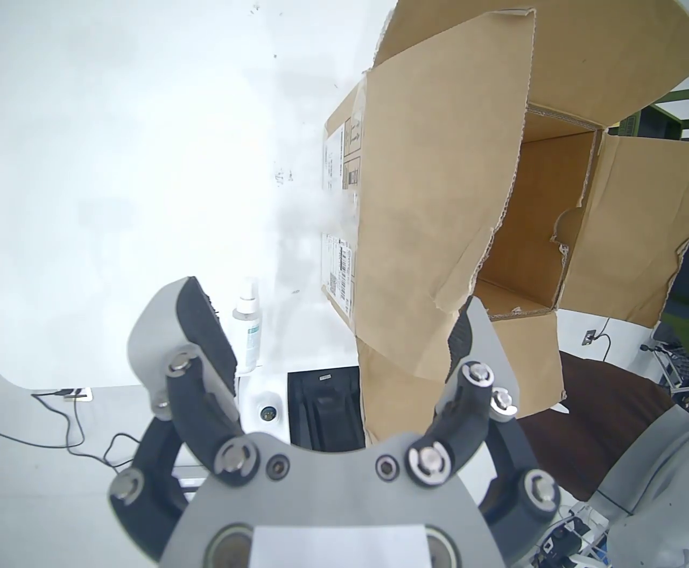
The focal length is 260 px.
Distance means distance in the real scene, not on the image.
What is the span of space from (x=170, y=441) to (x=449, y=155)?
0.175 m

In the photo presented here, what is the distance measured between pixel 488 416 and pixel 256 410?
0.813m

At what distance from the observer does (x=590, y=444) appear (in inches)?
23.26

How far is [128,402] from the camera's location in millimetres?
986

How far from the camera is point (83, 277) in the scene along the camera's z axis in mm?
316

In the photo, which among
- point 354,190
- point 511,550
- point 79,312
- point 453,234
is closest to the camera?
point 511,550

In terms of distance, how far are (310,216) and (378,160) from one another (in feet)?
0.640

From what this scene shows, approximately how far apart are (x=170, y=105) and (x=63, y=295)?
279mm

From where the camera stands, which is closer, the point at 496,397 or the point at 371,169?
the point at 496,397

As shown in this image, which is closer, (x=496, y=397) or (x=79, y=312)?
(x=496, y=397)

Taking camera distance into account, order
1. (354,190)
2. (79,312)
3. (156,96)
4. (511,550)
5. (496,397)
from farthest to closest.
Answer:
(79,312), (156,96), (354,190), (496,397), (511,550)

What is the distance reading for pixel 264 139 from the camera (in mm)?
325

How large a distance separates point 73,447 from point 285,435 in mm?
949

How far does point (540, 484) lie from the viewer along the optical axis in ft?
0.199

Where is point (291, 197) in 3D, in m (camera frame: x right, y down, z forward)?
(-0.061, -0.124, 0.358)

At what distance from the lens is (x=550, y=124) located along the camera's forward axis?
0.270 m

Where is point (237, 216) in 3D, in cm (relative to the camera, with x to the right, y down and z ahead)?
(-13.2, -9.5, 34.6)

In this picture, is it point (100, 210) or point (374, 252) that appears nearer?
point (374, 252)

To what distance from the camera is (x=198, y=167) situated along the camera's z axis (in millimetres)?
315

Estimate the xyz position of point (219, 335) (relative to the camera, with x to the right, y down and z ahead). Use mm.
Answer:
(-47, 20, 104)

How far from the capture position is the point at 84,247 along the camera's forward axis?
0.306m

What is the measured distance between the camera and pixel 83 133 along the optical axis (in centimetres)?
27.0

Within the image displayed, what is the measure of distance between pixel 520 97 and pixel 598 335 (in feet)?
8.415
